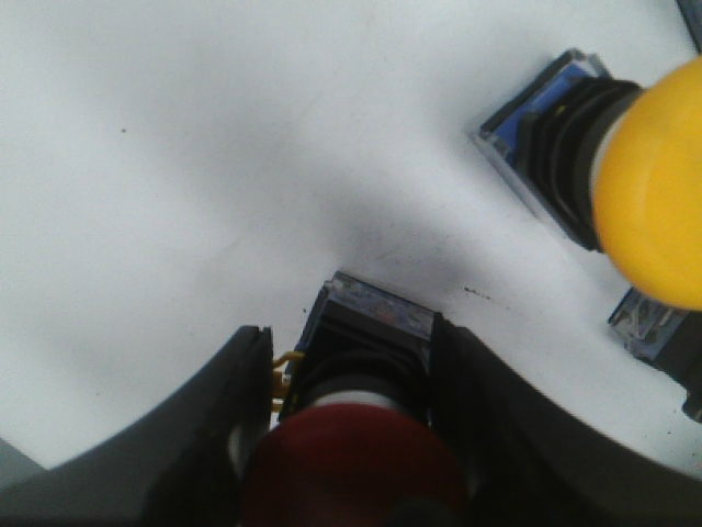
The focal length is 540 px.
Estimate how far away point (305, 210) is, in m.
0.151
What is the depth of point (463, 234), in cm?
15.5
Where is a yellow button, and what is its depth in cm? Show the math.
Location: (647, 200)
Edges: (647, 90), (647, 294)
Apparent size = 294 - 90 = 204 px
Physical size ≈ 3.0 cm
Distance from the camera = focal length × physical size / apparent size = 540 × 3.0 / 204 = 7.9 cm
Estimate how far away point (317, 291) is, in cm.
15.8
